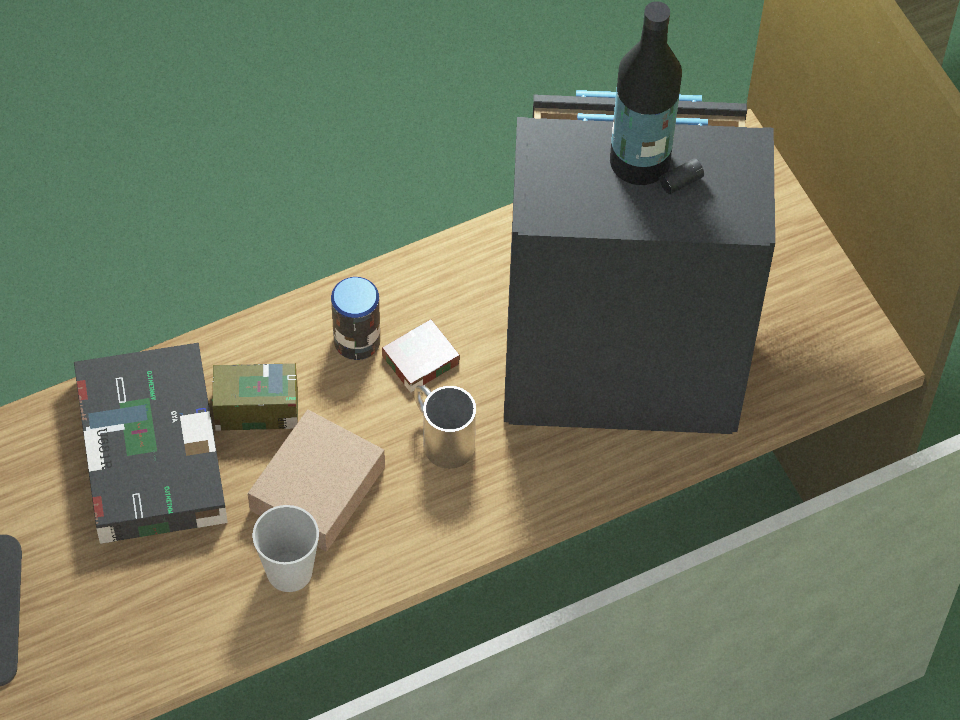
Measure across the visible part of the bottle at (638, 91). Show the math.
Real span ≈ 7.4 cm
Edges: (616, 89), (678, 96)
Span in the image = √((678 - 616)² + (96 - 89)²) = 62 px
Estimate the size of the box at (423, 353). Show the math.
Real span ≈ 8.7 cm
Edges: (394, 371), (447, 340)
Span in the image = √((447 - 394)² + (371 - 340)²) = 61 px
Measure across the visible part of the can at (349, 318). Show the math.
Real span ≈ 6.4 cm
Edges: (332, 319), (379, 317)
Span in the image = √((379 - 332)² + (319 - 317)²) = 47 px
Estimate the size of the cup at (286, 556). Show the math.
Real span ≈ 11.8 cm
Edges: (286, 505), (286, 591)
Span in the image = 591 - 505 = 86 px
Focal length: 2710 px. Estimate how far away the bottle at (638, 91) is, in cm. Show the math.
Distance = focal length × real span / span in the image = 2710 × 7.4 / 62 = 323.5 cm
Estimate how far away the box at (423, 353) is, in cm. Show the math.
Distance = focal length × real span / span in the image = 2710 × 8.7 / 61 = 386.5 cm
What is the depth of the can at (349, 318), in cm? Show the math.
Distance = focal length × real span / span in the image = 2710 × 6.4 / 47 = 369.0 cm
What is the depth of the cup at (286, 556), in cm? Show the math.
Distance = focal length × real span / span in the image = 2710 × 11.8 / 86 = 371.8 cm
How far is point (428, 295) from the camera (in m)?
3.850
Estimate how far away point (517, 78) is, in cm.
490.5
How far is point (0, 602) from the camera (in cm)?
358.5
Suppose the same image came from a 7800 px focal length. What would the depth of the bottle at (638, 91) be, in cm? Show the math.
Distance = focal length × real span / span in the image = 7800 × 7.4 / 62 = 931.0 cm
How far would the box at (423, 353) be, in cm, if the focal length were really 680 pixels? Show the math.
Distance = focal length × real span / span in the image = 680 × 8.7 / 61 = 97.0 cm
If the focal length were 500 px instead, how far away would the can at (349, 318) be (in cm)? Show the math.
Distance = focal length × real span / span in the image = 500 × 6.4 / 47 = 68.1 cm
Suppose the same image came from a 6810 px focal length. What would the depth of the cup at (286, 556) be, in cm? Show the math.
Distance = focal length × real span / span in the image = 6810 × 11.8 / 86 = 934.4 cm
